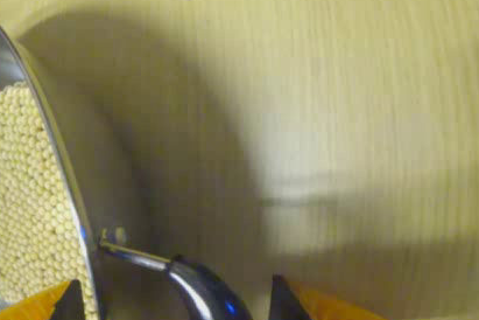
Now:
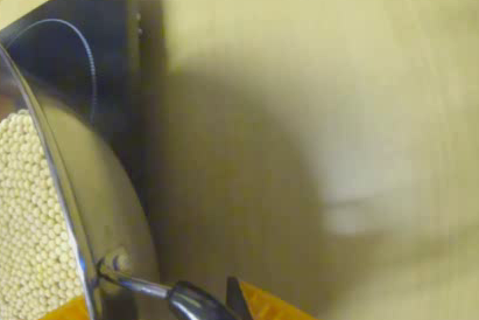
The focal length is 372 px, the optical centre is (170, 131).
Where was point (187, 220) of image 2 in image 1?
out of view
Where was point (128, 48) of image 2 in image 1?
out of view
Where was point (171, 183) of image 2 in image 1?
out of view
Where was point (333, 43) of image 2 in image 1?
out of view
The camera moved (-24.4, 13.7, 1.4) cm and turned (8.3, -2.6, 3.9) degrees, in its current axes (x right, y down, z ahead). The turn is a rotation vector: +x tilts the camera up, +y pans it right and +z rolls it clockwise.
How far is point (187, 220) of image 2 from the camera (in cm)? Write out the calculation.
In image 1: out of view, so can't triangulate
Estimated depth ≈ 30.7 cm
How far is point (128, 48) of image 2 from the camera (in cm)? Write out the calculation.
In image 1: out of view, so can't triangulate
Estimated depth ≈ 30.0 cm
